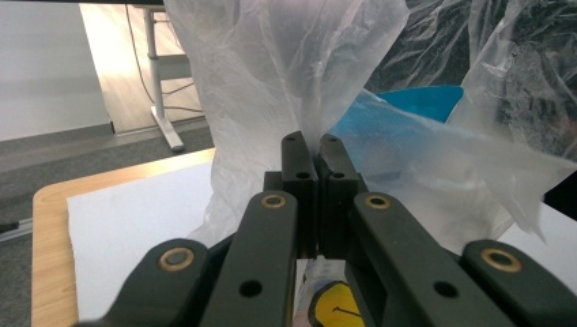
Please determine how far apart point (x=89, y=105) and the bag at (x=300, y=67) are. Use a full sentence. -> In the real scene, point (x=89, y=105) and the bag at (x=300, y=67) are separated by 68.8 inches, point to point.
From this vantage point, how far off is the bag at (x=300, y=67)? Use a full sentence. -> In camera coordinates, the bag at (x=300, y=67) has a depth of 4.2 inches.
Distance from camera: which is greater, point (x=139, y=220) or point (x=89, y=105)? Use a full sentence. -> Of point (x=139, y=220) and point (x=89, y=105), the more distant from the viewpoint is point (x=89, y=105).
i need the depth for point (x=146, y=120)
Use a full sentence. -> In this image, the depth of point (x=146, y=120) is roughly 70.8 inches.
